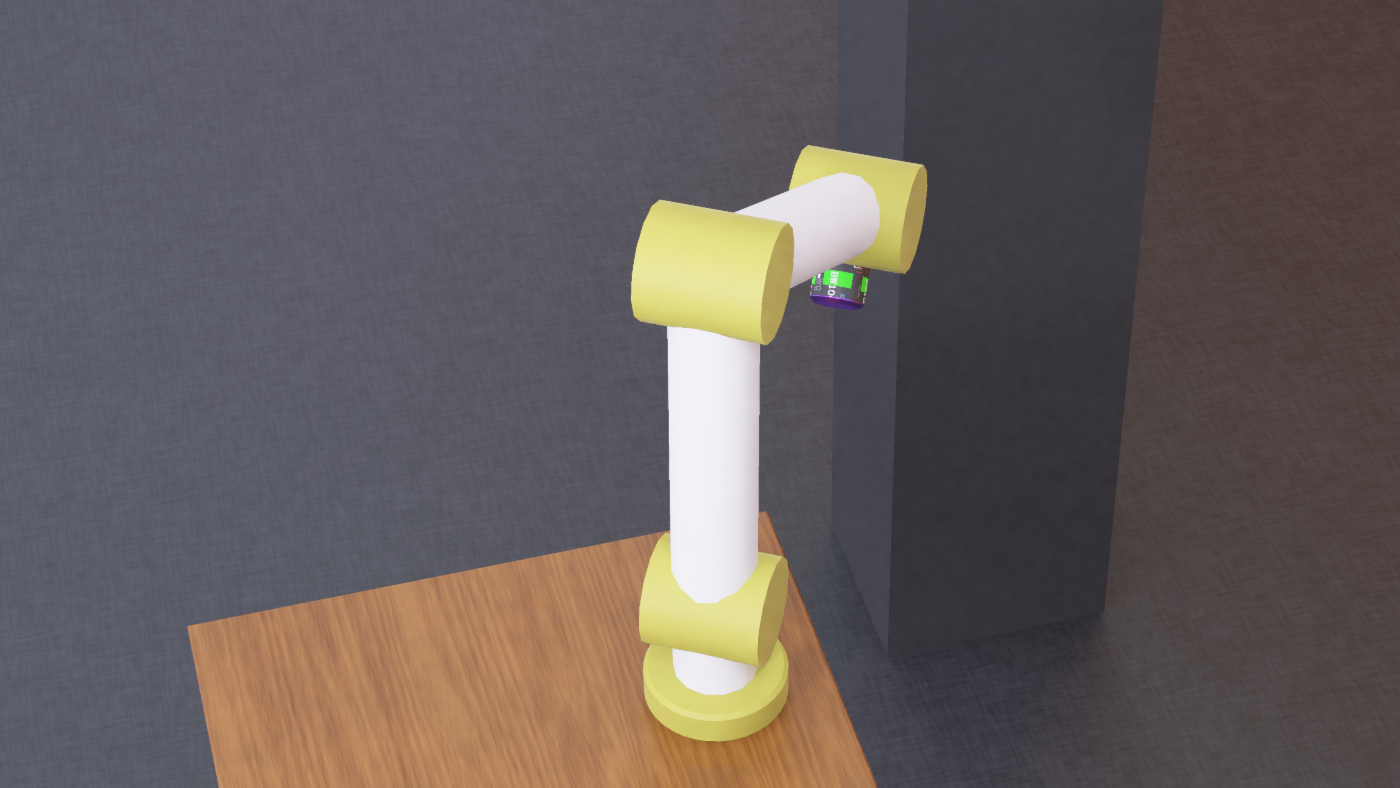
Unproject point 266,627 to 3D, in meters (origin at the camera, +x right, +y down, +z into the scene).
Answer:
(-0.401, 0.216, 2.928)

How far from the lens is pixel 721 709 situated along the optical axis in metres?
2.796

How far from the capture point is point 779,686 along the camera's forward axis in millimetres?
2817

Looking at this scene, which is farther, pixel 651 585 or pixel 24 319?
pixel 24 319

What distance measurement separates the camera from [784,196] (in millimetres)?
2688

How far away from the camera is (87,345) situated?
4640mm

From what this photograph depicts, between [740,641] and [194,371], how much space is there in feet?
6.653

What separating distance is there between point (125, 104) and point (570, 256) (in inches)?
32.54

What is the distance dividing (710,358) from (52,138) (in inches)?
105.77

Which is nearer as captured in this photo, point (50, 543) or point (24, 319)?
point (50, 543)

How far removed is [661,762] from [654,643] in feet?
0.360

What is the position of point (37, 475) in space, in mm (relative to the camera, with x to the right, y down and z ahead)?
(-930, 114, 4438)

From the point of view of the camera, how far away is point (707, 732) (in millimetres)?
2802

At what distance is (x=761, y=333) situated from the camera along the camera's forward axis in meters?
2.512

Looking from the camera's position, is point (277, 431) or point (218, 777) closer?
point (218, 777)

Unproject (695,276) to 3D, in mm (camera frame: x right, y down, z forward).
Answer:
(-4, -93, 2502)

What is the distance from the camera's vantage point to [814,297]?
9.984ft

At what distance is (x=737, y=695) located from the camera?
2.808 m

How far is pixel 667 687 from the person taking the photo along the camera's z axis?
9.239 feet

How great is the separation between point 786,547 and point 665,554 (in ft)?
5.114

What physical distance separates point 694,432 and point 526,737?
37.7 cm

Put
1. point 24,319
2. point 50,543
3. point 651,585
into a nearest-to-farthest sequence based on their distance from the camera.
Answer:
point 651,585
point 50,543
point 24,319

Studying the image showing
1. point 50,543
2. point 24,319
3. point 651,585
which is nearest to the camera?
point 651,585
